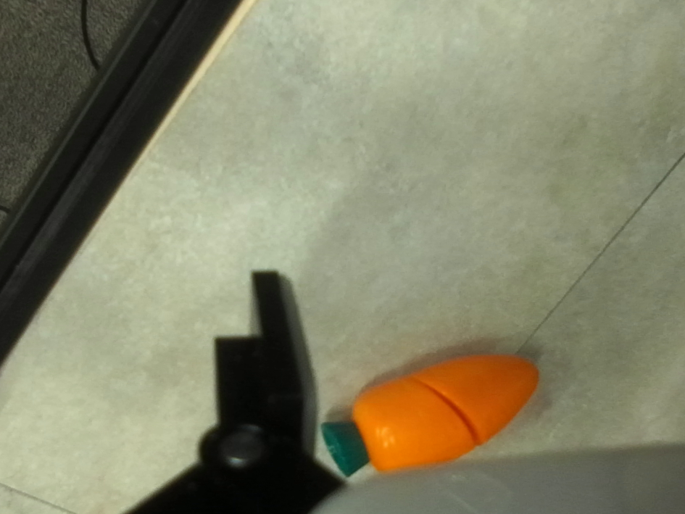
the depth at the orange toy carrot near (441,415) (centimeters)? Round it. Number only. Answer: 28
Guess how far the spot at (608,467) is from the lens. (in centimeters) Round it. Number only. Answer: 9
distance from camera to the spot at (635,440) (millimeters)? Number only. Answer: 359
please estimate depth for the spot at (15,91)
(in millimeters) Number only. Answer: 958
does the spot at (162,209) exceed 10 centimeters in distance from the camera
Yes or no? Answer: Yes
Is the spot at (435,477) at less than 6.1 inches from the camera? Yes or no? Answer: Yes
